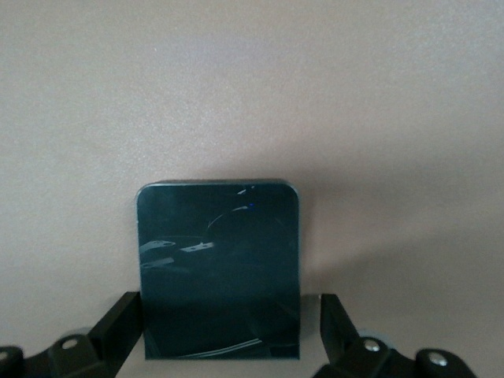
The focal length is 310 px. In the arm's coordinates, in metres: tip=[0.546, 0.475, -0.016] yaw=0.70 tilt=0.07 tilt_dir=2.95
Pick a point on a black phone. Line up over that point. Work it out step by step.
Black phone: pixel (220, 271)
Going straight down, the gripper lands at: (233, 301)
Error right in the image ≈ -0.003 m
Error up in the image ≈ 0.025 m
Image right, in the arm's axes = (cos(yaw), sin(yaw)) = (cos(0.70), sin(0.70)) = (0.765, 0.644)
Image up, in the arm's axes = (-sin(yaw), cos(yaw)) = (-0.644, 0.765)
Move = error right × image right + error up × image up = -0.003 × (0.765, 0.644) + 0.025 × (-0.644, 0.765) = (-0.018, 0.017) m
New position = tip + move = (0.546, 0.475) + (-0.018, 0.017) = (0.528, 0.492) m
Length of the move = √((-0.018)² + 0.017²) = 0.025 m
Already lined up (within 0.02 m)? 0.025 ≥ 0.02, so no
